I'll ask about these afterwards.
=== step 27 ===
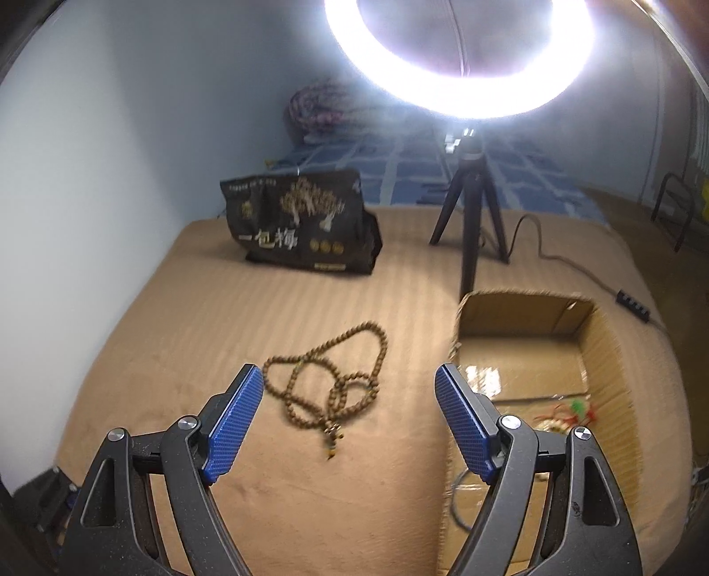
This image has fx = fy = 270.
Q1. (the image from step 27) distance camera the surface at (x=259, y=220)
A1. 38.8 centimetres

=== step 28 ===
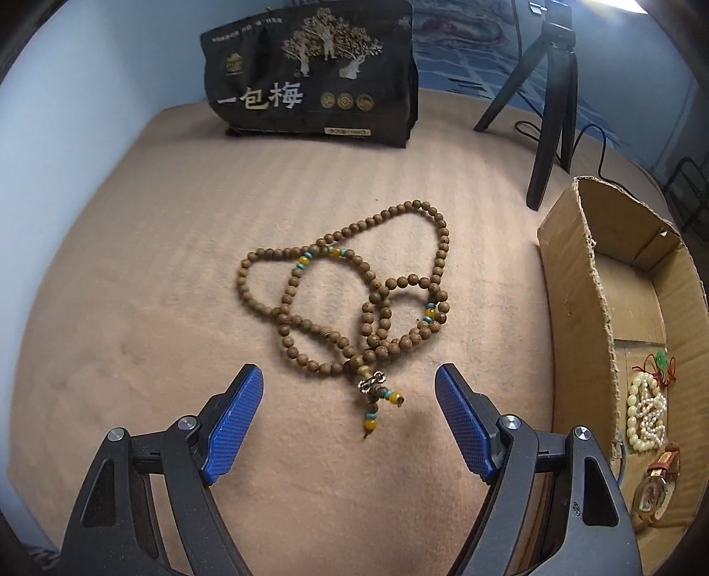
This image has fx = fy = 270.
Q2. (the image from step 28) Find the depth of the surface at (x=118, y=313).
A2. 16.9 centimetres

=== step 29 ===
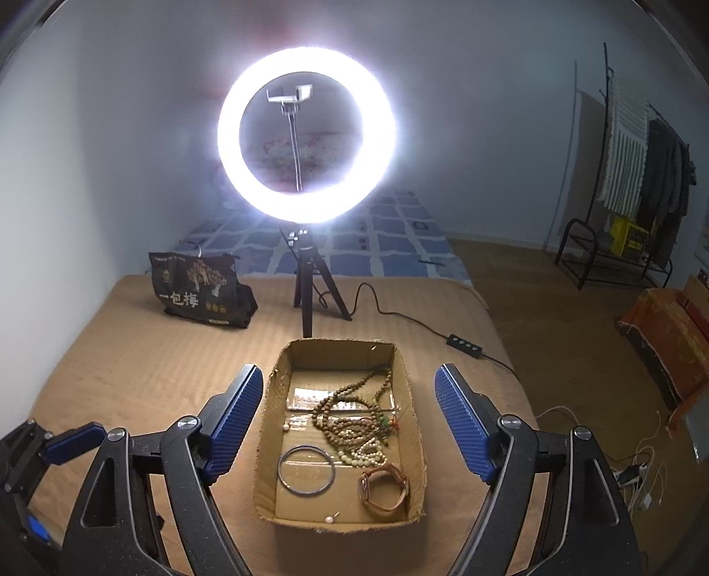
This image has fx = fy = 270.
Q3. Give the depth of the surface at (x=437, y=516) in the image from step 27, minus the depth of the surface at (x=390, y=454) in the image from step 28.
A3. 4.4 centimetres

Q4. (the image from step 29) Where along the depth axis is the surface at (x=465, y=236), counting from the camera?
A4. 173.4 centimetres

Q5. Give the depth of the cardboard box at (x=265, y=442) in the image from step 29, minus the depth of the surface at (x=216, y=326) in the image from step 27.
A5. -8.5 centimetres

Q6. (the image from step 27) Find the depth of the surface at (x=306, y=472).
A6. 20.8 centimetres

